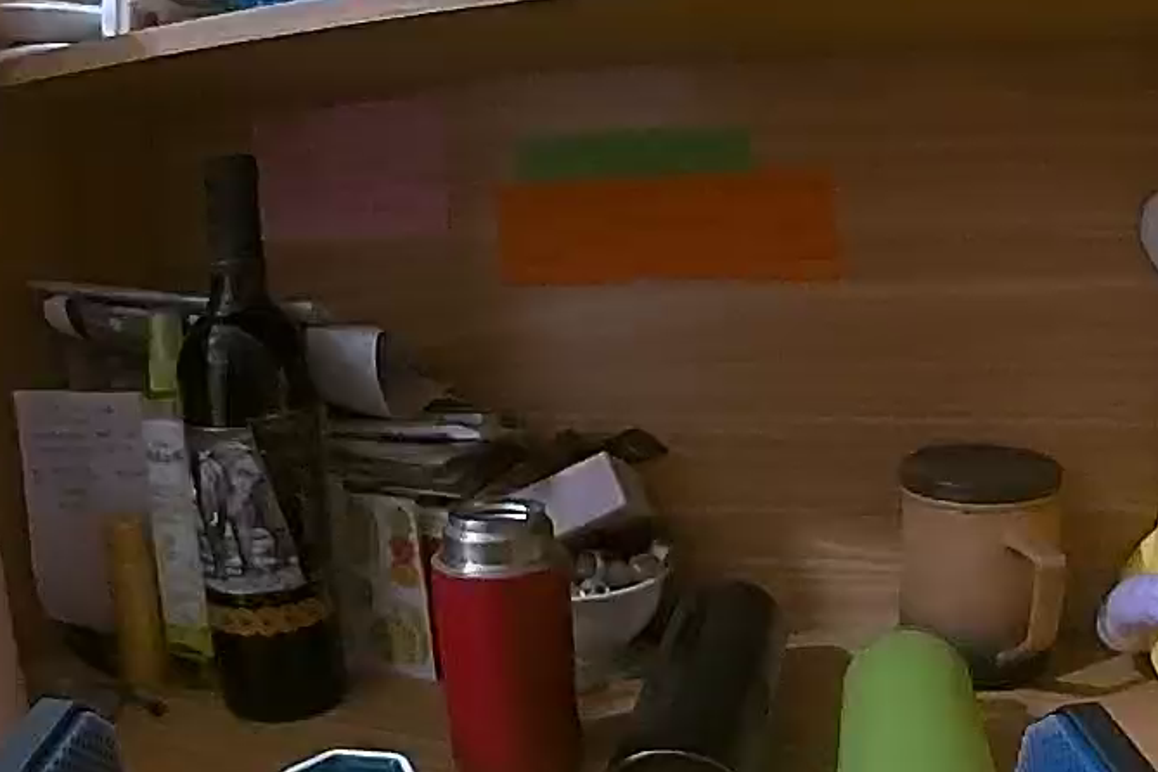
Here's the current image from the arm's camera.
Would the test x < width / 2 evaluate to true for the dark bottle located at (253,418)?
A) no
B) yes
B

For an observer opposite the camera and looking at it, does the dark bottle located at (253,418) appear to the left of the red flask?
A) no
B) yes
A

If a waterline drawn on the image rose steadily from its bottom edge, which of the red flask or the dark bottle located at (253,418) would it reach first?
A) the red flask
B) the dark bottle
A

